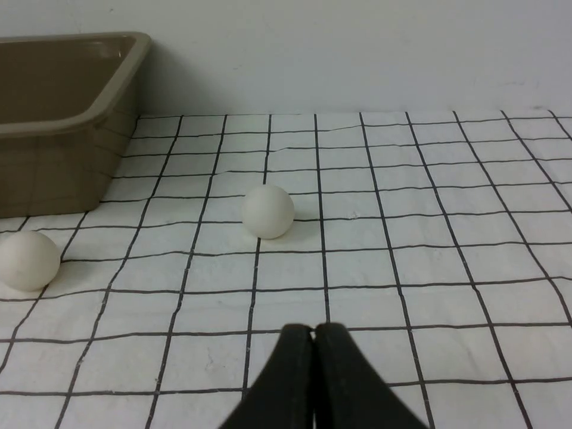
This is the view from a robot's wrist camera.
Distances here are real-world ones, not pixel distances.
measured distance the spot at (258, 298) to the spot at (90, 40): 34.7 cm.
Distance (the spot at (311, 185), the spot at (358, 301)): 14.8 cm.
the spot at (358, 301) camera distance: 34.2 cm.
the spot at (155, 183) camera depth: 48.3 cm.
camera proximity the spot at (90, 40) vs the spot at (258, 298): The spot at (258, 298).
